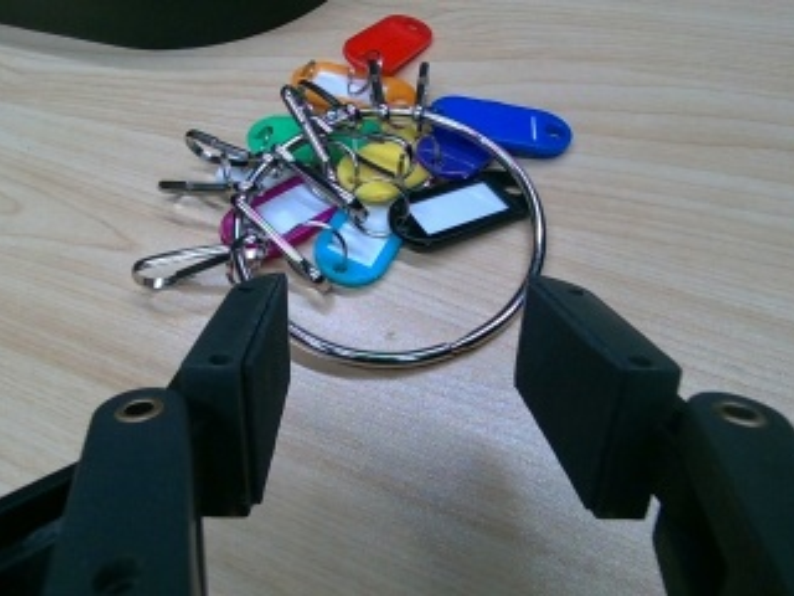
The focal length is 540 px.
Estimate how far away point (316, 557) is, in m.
0.112
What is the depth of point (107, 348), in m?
0.145
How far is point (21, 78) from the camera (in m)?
0.225
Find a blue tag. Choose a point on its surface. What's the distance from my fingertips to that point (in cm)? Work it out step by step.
Where the fingertips would meet: pixel (404, 329), depth ~ 11.2 cm
Blue tag: pixel (527, 130), depth ~ 17.5 cm
Ahead = object depth - fingertip depth = 17.5 - 11.2 = 6.3 cm
Right of the fingertips ~ 4.5 cm
Down from the fingertips ~ -6.1 cm
Total distance = sqrt(ahead**2 + right**2 + down**2) = sqrt(6.3**2 + 4.5**2 + (-6.1)**2) = 9.9 cm
